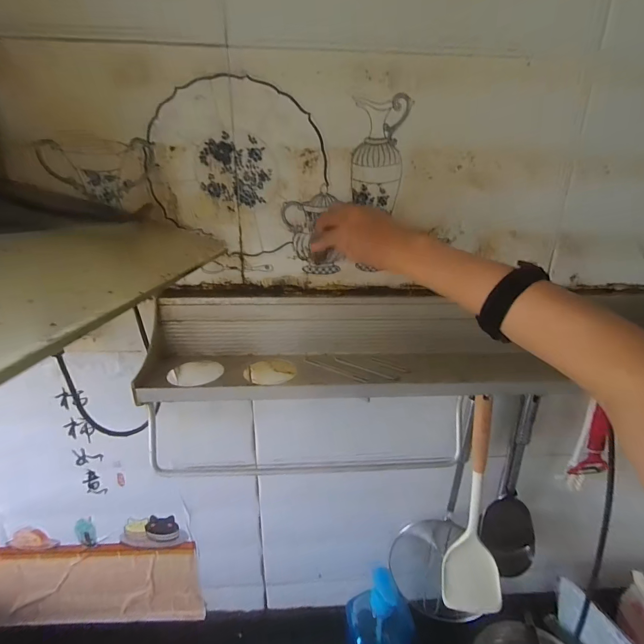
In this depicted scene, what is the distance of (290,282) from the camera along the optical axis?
48.8 cm

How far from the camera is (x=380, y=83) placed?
0.413 metres

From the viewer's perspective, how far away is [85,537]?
2.056 ft

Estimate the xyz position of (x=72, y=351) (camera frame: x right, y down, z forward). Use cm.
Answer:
(-36.8, 4.4, 49.7)

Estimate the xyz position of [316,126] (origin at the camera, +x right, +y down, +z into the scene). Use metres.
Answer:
(-0.007, -0.245, 0.423)

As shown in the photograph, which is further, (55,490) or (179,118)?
(55,490)

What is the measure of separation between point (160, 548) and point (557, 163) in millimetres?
927

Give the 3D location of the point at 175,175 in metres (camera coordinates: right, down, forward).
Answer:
(-0.189, -0.188, 0.433)

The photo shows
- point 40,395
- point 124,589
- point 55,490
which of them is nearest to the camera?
point 40,395

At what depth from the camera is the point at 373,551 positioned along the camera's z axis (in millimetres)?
686

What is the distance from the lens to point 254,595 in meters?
0.707

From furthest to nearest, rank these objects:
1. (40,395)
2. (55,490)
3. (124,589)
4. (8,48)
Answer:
(124,589) → (55,490) → (40,395) → (8,48)

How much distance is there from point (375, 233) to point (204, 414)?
1.392 ft

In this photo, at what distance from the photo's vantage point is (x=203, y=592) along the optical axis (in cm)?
69.3

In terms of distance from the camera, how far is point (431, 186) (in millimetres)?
456

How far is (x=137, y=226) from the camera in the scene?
0.424m

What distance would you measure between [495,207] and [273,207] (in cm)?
30.8

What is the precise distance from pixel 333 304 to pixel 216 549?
557 mm

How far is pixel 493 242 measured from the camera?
486 mm

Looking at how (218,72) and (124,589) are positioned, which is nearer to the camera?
(218,72)

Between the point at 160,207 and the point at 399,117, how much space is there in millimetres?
328

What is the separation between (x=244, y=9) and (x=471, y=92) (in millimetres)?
287
